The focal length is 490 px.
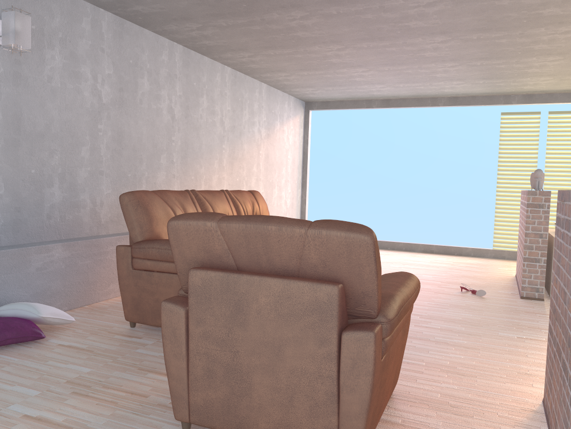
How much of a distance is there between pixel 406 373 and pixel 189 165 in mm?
3564

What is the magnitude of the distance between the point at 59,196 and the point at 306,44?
282cm

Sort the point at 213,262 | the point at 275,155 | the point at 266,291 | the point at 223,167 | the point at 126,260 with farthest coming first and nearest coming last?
1. the point at 275,155
2. the point at 223,167
3. the point at 126,260
4. the point at 213,262
5. the point at 266,291

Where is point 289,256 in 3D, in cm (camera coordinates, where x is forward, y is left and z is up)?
(181, -1, -15)

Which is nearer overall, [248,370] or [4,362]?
[248,370]

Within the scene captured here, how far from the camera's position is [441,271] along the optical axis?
6225mm

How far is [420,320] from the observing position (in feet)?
12.8

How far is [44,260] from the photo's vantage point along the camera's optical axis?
142 inches

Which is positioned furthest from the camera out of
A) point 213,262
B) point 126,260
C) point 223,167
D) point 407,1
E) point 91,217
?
point 223,167

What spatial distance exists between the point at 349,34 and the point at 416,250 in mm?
4335

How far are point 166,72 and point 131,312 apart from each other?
106 inches

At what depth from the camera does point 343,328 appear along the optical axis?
177 cm

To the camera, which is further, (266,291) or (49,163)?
(49,163)

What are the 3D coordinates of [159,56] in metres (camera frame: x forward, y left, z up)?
(4.95, 1.26, 1.58)

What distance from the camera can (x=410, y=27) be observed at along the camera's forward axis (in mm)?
4416

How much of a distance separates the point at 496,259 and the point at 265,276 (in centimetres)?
658

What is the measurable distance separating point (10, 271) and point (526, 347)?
352 cm

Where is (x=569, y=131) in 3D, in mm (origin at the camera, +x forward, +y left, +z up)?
(7132, -4098, 1194)

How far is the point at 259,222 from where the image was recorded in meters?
1.81

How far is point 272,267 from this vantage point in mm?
1863

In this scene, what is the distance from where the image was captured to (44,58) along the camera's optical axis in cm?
372

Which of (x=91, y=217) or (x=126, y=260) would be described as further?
(x=91, y=217)

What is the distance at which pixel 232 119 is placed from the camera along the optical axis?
636cm
